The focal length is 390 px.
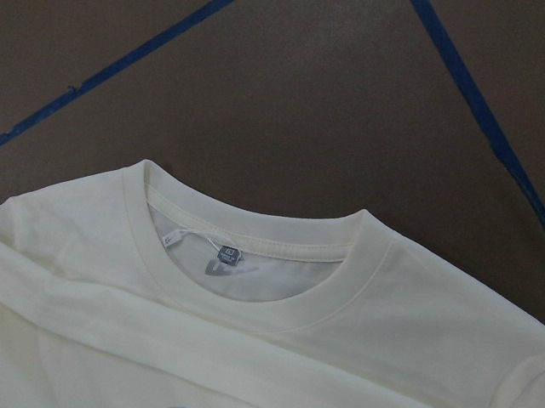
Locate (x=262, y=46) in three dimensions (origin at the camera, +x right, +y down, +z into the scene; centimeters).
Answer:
(-0.8, -11.5, 28.8)

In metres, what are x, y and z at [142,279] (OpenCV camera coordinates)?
(-0.098, 0.057, 0.294)

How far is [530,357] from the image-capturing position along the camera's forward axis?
0.223m

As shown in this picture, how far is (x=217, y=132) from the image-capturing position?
29.1cm

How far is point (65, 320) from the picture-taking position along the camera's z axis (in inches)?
12.18

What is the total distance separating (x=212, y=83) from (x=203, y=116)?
0.025 m

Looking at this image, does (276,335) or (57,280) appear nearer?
(276,335)

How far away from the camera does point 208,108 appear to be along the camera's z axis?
0.295 meters

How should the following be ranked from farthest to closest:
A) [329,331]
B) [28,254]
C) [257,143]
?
[28,254] > [257,143] > [329,331]

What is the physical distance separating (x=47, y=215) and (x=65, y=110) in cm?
8.9

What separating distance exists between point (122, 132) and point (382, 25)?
0.209m

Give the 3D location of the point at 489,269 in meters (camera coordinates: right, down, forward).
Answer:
(0.130, 0.040, 0.236)

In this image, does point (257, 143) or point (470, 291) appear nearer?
point (470, 291)

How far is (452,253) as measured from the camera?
0.796 ft

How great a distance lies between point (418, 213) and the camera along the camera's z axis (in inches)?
9.84

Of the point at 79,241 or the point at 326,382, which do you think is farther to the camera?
the point at 79,241

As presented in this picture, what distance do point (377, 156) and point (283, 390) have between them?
0.166m

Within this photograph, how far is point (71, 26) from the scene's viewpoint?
334mm

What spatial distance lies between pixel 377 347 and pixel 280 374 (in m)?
0.066

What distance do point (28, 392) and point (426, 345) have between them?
0.304m

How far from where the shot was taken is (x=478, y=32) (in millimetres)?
250

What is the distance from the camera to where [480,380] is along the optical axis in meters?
0.231

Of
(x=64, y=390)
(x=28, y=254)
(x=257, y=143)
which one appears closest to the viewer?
(x=257, y=143)
